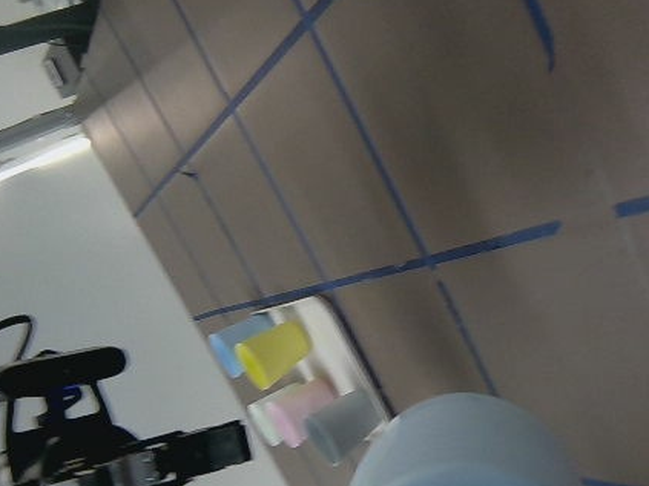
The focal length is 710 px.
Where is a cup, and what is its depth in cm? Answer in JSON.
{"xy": [339, 426], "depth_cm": 90.0}
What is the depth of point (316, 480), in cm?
137.2
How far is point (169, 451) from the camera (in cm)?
41.7
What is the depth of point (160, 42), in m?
0.89
